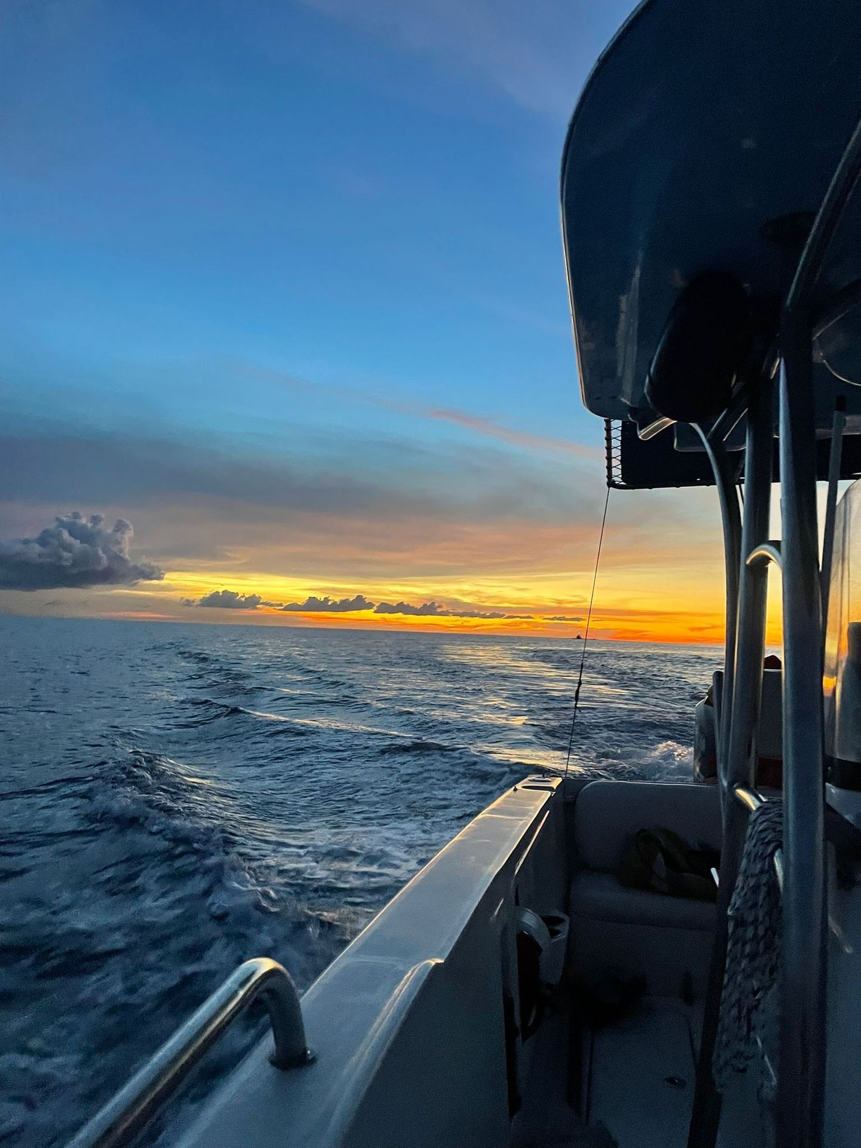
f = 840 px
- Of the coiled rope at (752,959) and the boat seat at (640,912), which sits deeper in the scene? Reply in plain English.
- Between the coiled rope at (752,959) and the boat seat at (640,912), the one lying at greater depth is the boat seat.
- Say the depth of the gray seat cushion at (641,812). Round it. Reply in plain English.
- The gray seat cushion at (641,812) appears at a camera distance of 3.7 m.
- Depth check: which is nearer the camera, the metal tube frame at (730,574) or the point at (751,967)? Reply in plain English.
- Out of the metal tube frame at (730,574) and the point at (751,967), closest to the camera is the point at (751,967).
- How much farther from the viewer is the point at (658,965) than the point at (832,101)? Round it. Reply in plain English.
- The point at (658,965) sits deeper in the scene than the point at (832,101), by 1.9 m.
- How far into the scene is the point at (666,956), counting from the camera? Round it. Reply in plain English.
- The depth of the point at (666,956) is 3.2 m.
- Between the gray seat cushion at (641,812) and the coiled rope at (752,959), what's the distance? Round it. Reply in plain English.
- The real-world distance between the gray seat cushion at (641,812) and the coiled rope at (752,959) is approximately 2.3 m.
